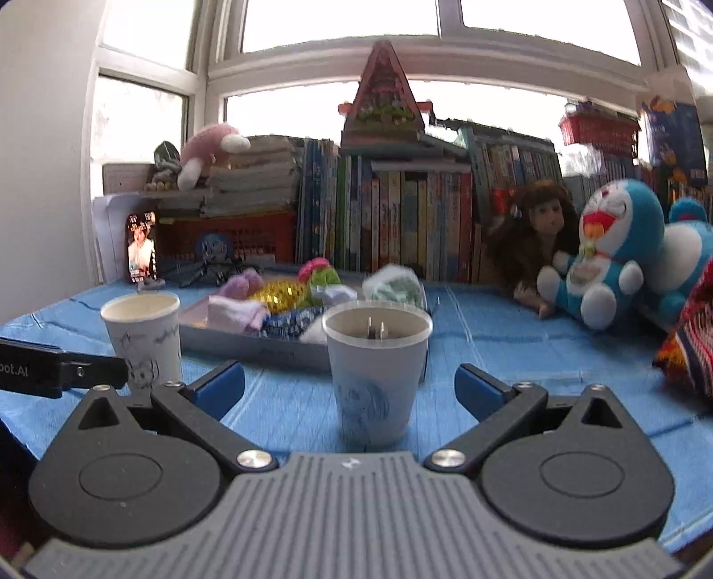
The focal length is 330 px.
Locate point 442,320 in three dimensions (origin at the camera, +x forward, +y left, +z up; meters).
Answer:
(0.457, -0.126, -0.052)

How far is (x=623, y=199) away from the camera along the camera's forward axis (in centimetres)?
34.7

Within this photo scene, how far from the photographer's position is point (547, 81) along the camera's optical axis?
650mm

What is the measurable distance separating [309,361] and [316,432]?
0.09 metres

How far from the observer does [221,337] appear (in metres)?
0.34

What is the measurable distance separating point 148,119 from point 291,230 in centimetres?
52.8

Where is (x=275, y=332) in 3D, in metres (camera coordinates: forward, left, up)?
(0.349, 0.083, -0.053)

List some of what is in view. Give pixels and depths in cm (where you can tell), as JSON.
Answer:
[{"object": "brown-haired doll", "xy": [539, 232], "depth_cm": 52.4}, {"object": "red patterned bag", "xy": [690, 351]}]

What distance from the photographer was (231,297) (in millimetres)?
424

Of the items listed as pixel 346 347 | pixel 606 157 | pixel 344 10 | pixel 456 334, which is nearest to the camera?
pixel 346 347

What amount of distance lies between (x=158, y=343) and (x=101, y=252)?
0.53 m

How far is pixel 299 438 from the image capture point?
23.0 centimetres

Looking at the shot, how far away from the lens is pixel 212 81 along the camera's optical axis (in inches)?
32.87

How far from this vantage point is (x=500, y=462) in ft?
0.17

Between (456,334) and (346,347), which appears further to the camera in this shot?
(456,334)

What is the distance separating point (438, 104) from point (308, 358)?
2.448 ft

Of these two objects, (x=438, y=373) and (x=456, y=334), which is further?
(x=456, y=334)

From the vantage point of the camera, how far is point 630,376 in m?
0.27
